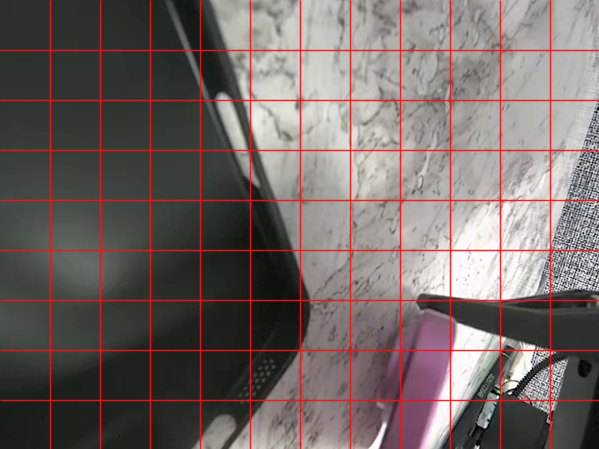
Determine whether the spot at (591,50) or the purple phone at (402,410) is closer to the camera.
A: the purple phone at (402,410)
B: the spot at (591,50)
A
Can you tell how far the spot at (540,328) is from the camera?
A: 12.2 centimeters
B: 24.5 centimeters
A
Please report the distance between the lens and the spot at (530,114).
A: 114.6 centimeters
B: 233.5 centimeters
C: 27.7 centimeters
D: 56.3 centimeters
C
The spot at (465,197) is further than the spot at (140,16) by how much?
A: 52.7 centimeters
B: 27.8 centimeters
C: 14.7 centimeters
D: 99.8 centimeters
C
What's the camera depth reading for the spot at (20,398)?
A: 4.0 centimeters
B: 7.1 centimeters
B
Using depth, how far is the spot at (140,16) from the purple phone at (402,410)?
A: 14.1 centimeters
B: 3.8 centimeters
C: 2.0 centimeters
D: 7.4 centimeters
D
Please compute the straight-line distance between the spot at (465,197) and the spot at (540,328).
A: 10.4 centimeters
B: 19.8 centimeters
A
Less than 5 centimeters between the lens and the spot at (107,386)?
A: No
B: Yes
A
